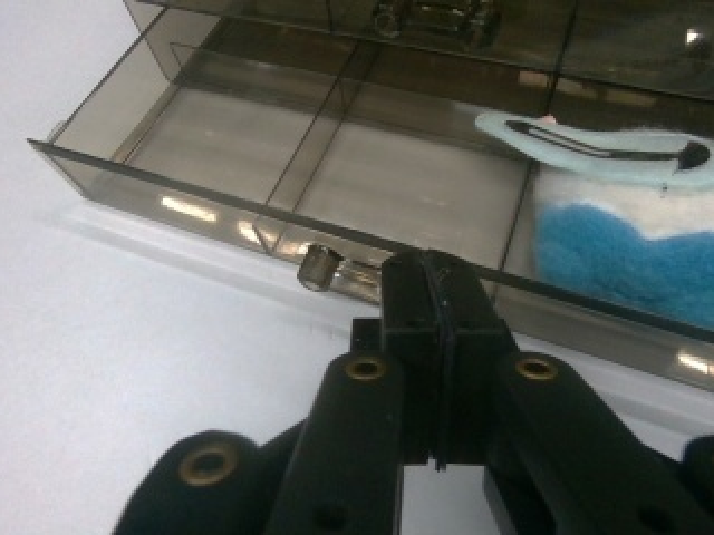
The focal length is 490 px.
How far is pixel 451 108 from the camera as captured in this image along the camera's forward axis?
0.588 feet

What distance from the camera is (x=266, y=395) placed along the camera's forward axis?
0.138 m

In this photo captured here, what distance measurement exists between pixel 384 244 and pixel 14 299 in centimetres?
12.7

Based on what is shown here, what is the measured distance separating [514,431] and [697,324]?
0.246 ft

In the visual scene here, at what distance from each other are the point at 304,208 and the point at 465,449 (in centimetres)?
11.1

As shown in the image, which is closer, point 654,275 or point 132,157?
point 654,275

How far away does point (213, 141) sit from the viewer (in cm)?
19.0

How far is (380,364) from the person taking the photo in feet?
0.234

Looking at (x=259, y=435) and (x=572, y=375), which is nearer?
(x=572, y=375)

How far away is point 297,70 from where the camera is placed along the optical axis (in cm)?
20.1

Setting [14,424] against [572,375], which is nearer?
[572,375]

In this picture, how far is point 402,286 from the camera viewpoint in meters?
0.087

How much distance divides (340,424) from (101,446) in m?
0.106

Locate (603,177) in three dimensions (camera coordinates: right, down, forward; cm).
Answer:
(6.4, -2.4, 12.4)

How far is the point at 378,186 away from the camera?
6.73 inches

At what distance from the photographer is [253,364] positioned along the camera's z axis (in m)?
0.143

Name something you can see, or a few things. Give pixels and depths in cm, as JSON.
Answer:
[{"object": "open drawer", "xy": [181, 206], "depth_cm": 15.3}]

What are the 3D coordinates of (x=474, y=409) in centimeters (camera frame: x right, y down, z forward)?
(1.9, 2.2, 7.6)
